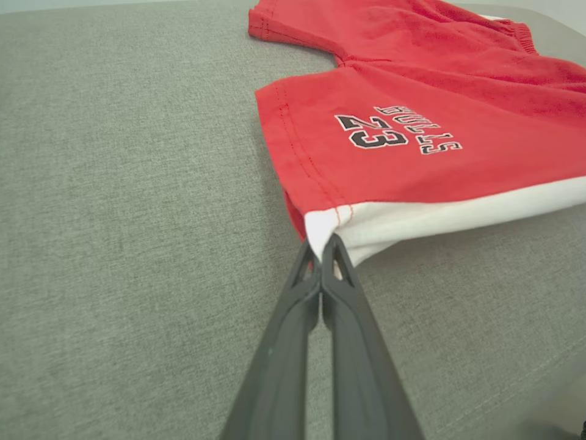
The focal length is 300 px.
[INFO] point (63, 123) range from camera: 17.7 centimetres
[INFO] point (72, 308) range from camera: 12.9 centimetres
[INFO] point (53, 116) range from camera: 18.0 centimetres
